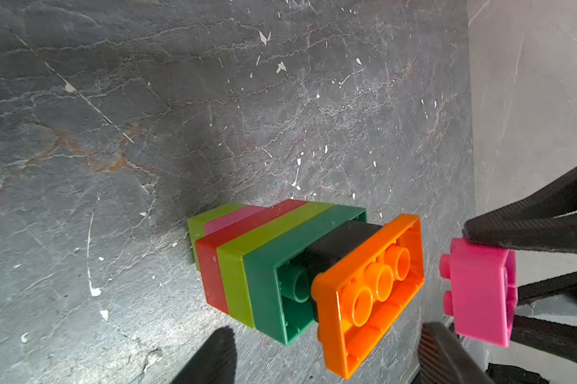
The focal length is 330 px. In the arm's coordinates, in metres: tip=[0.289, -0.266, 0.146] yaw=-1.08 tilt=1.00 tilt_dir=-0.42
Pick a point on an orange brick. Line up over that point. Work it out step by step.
Orange brick: pixel (374, 294)
Spot straight below the gripper: (140, 274)
Gap right in the image ~ 0.027 m
Gap up in the image ~ 0.008 m (measured in the arm's xy plane; from this camera angle, the point appears below the landing spot)
Image right, in the arm's axes = (cos(yaw), sin(yaw)) = (cos(-1.08), sin(-1.08)) = (0.471, -0.882)
Image up, in the arm's axes = (-sin(yaw), cos(yaw)) = (0.882, 0.471)
Move = gap right * image right + gap up * image up = 0.027 * (0.471, -0.882) + 0.008 * (0.882, 0.471) = (0.020, -0.020) m
New position = tip + move = (0.289, -0.266) + (0.020, -0.020) = (0.309, -0.286) m
Length of the move = sqrt(0.020**2 + (-0.020)**2) = 0.028 m
Lined up to begin with (within 0.02 m)? 0.028 >= 0.02, so no
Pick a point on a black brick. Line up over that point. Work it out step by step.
Black brick: pixel (338, 244)
Spot straight below the gripper: (140, 274)
Gap right in the image ~ 0.027 m
Gap up in the image ~ 0.023 m
Image right, in the arm's axes = (cos(yaw), sin(yaw)) = (cos(-1.08), sin(-1.08)) = (0.471, -0.882)
Image up, in the arm's axes = (-sin(yaw), cos(yaw)) = (0.882, 0.471)
Move = gap right * image right + gap up * image up = 0.027 * (0.471, -0.882) + 0.023 * (0.882, 0.471) = (0.033, -0.013) m
New position = tip + move = (0.289, -0.266) + (0.033, -0.013) = (0.322, -0.279) m
Length of the move = sqrt(0.033**2 + (-0.013)**2) = 0.035 m
Lined up to begin with (within 0.02 m)? 0.035 >= 0.02, so no
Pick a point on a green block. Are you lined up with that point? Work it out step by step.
Green block: pixel (267, 267)
Spot straight below the gripper: (140, 274)
Gap right in the image ~ 0.004 m
Gap up in the image ~ 0.016 m
Image right, in the arm's axes = (cos(yaw), sin(yaw)) = (cos(-1.08), sin(-1.08)) = (0.471, -0.882)
Image up, in the arm's axes = (-sin(yaw), cos(yaw)) = (0.882, 0.471)
Move = gap right * image right + gap up * image up = 0.004 * (0.471, -0.882) + 0.016 * (0.882, 0.471) = (0.016, 0.004) m
New position = tip + move = (0.289, -0.266) + (0.016, 0.004) = (0.305, -0.262) m
Length of the move = sqrt(0.016**2 + 0.004**2) = 0.016 m
Lined up (within 0.02 m)? 0.016 < 0.02, so yes
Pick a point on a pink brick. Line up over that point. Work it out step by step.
Pink brick: pixel (481, 292)
Spot straight below the gripper: (140, 274)
Gap right in the image ~ 0.057 m
Gap up in the image ~ 0.007 m (measured in the arm's xy plane; from this camera angle, the point appears below the landing spot)
Image right, in the arm's axes = (cos(yaw), sin(yaw)) = (cos(-1.08), sin(-1.08)) = (0.471, -0.882)
Image up, in the arm's axes = (-sin(yaw), cos(yaw)) = (0.882, 0.471)
Move = gap right * image right + gap up * image up = 0.057 * (0.471, -0.882) + 0.007 * (0.882, 0.471) = (0.033, -0.047) m
New position = tip + move = (0.289, -0.266) + (0.033, -0.047) = (0.322, -0.313) m
Length of the move = sqrt(0.033**2 + (-0.047)**2) = 0.057 m
Lined up to begin with (within 0.02 m)? 0.057 >= 0.02, so no
